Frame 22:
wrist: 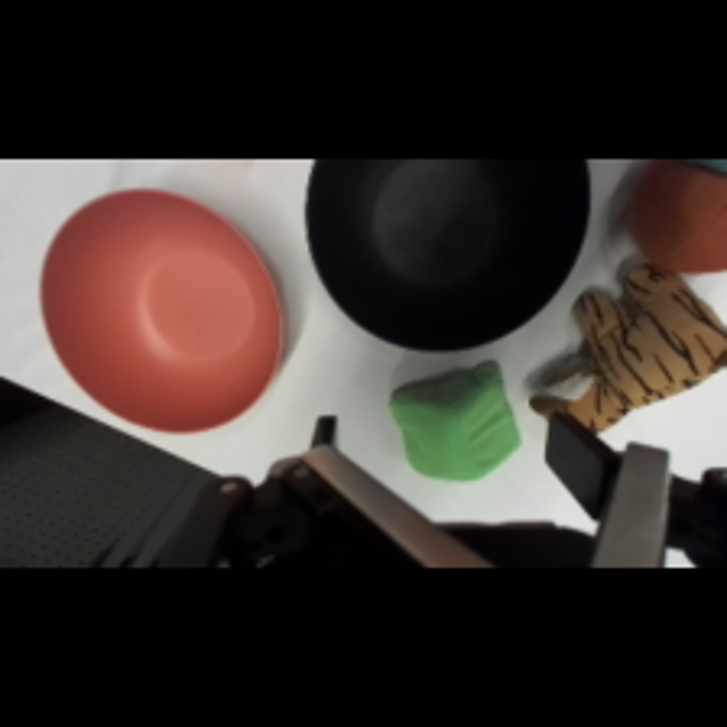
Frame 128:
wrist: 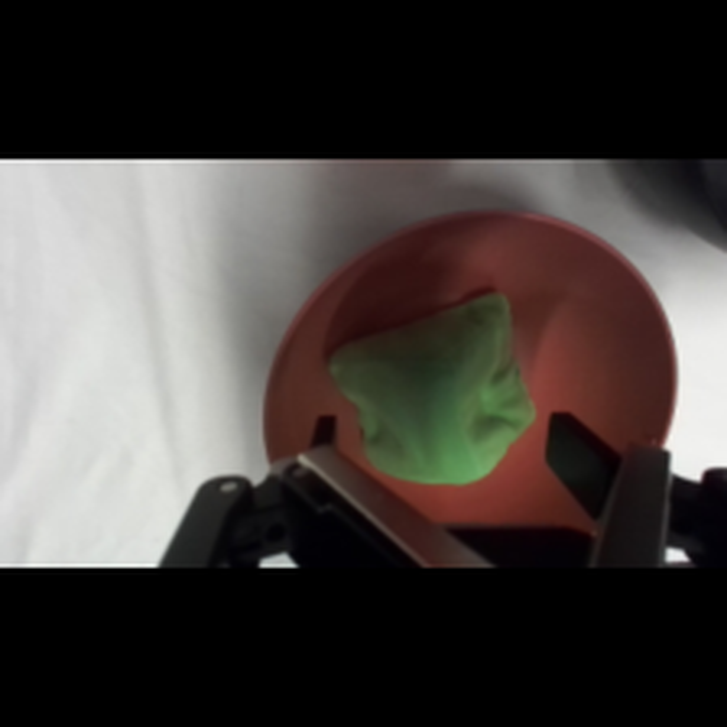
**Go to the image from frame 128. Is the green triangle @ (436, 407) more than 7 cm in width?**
yes

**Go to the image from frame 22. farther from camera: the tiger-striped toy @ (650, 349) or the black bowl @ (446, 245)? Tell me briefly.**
The black bowl is the more distant one.

